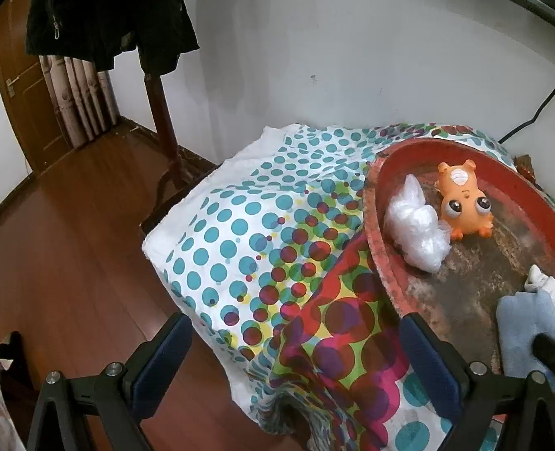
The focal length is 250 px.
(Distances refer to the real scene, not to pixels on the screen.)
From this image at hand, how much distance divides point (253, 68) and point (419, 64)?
0.48 m

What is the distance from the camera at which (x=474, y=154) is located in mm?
257

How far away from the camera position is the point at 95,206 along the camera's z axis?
1.19m

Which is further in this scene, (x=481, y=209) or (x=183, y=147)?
(x=183, y=147)

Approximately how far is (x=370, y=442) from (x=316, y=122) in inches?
26.44

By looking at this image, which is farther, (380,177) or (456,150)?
(456,150)

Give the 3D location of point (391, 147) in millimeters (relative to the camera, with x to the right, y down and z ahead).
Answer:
(116, -81, 232)

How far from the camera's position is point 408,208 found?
0.18 metres

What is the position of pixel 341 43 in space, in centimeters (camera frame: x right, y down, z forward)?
(13.2, -41.0, 44.4)

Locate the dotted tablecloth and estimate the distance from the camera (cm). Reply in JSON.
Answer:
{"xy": [256, 218], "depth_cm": 35.7}

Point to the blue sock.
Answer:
(523, 329)

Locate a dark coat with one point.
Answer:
[104,13]

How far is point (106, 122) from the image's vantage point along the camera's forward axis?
5.856ft

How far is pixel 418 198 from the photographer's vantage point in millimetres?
181

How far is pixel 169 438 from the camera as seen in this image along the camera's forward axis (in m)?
0.52

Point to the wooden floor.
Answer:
[71,251]

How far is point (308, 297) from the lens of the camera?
0.32m

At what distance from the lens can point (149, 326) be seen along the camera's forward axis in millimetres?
765

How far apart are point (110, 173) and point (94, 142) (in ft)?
2.62

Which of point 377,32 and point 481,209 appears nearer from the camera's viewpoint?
point 481,209
